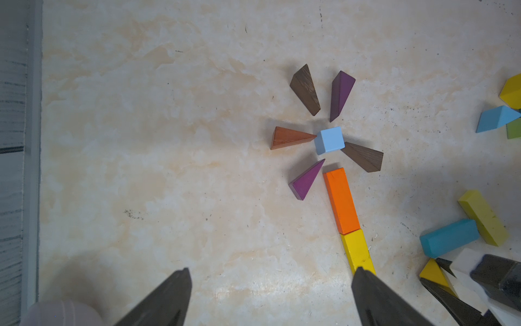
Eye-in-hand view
1. How far across, left or right, is the small light-blue wooden cube from the jaws, in millimeters? No need to be exact. Write numbers in words.
Eighty-seven millimetres to the right
2. How far to the side of the end effector does the orange wooden bar at <341, 200> lie, in millimeters? No need to be exact. Write numbers in words.
One hundred nine millimetres to the right
3. Would moving the gripper 300 millimetres in its pointing direction leave it still before the yellow wooden bar at <357, 251>? Reply YES or NO.
NO
4. Forward gap along the tool axis between gripper tips and the orange wooden bar at <341, 200>, in millimeters? No need to be exact. Write numbers in words.
One hundred fifty-nine millimetres
5. Compared with the jaws, is the yellow wooden bar at <357, 251> on the left or the right?
Right
6. In gripper-forward terms, how far away is the small light-blue wooden cube from the tips, in millimeters? No need to be exact. Write numbers in words.
One hundred eighty-three millimetres
